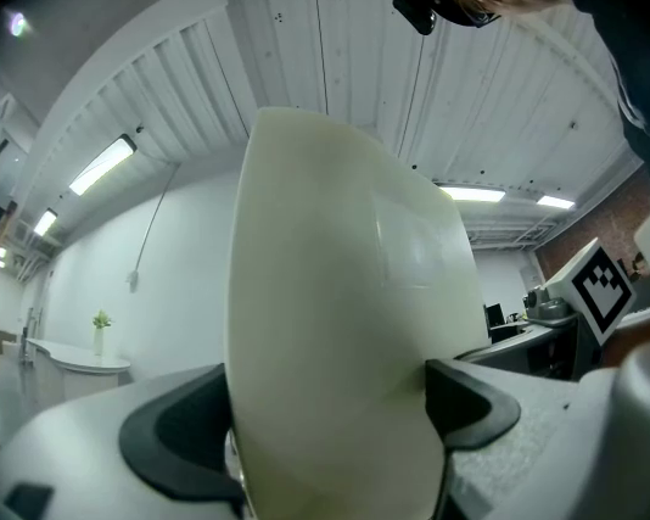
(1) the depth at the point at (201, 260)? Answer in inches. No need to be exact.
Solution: about 41 in
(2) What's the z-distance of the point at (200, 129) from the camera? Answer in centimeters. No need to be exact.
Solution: about 135 cm
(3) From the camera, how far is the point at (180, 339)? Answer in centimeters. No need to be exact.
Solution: about 84 cm
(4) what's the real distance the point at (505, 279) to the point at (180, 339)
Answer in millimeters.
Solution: about 6401 mm
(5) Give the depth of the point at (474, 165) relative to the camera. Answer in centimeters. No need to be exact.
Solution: about 191 cm
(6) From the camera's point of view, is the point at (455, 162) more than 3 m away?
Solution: no
